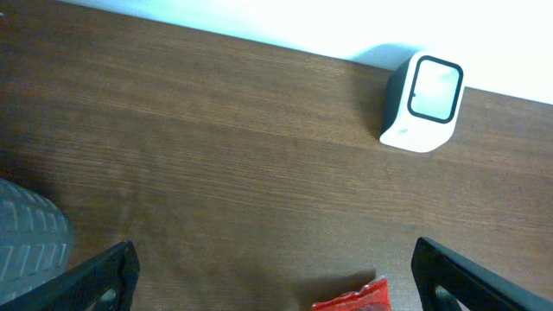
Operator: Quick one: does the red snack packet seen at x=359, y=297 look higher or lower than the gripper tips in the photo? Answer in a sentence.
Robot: The red snack packet seen at x=359, y=297 is lower in the photo.
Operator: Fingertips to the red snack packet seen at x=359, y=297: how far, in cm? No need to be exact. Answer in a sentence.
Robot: The Euclidean distance from the gripper fingertips to the red snack packet seen at x=359, y=297 is 33 centimetres.
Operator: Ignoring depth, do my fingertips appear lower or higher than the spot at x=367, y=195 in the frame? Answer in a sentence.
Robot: In the frame, the fingertips appear lower than the spot at x=367, y=195.
